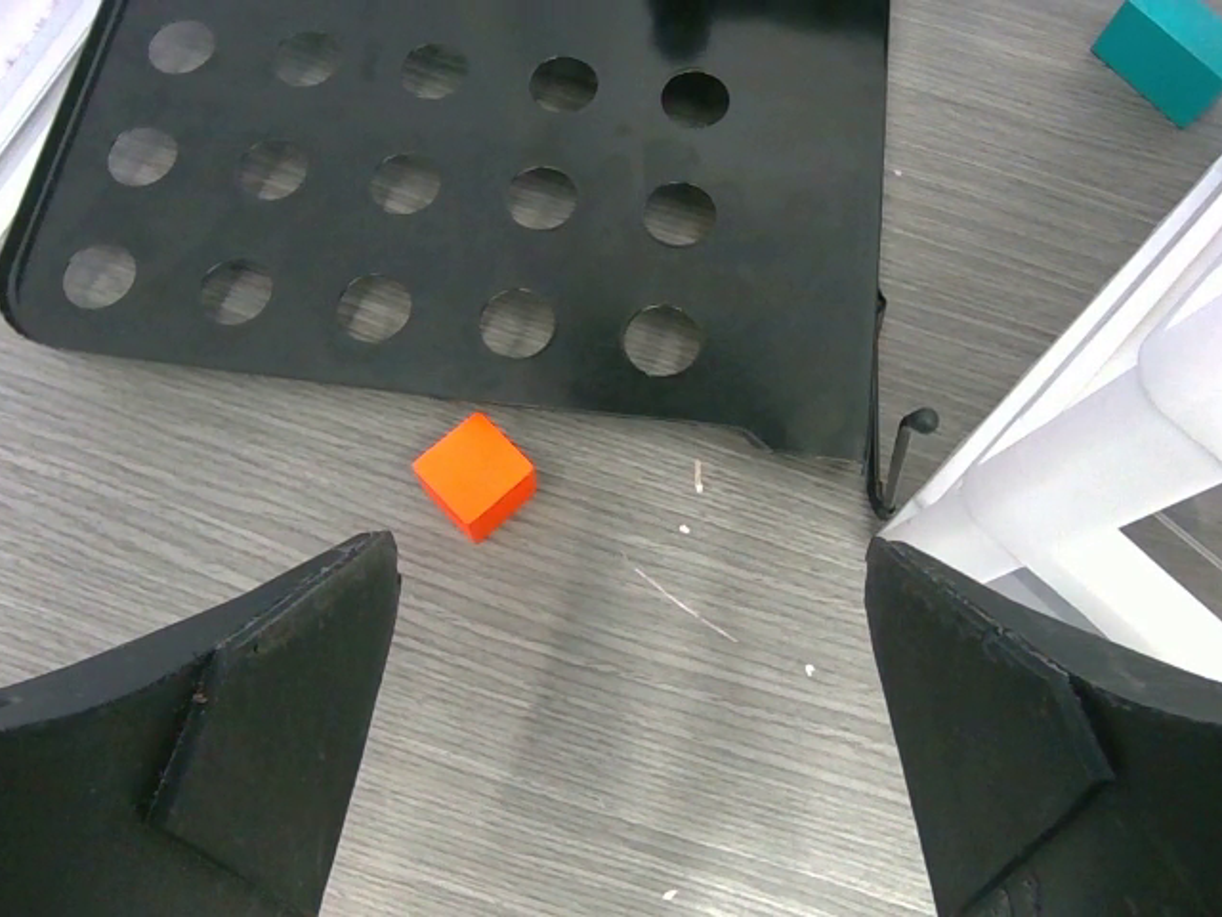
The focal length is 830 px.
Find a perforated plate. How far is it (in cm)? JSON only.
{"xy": [319, 167], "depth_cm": 28.0}
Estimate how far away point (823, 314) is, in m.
0.270
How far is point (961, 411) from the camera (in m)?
0.274
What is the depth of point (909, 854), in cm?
22.7
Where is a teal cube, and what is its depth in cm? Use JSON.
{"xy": [1175, 48], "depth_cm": 30.6}
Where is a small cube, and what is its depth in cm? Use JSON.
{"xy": [478, 476], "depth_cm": 23.1}
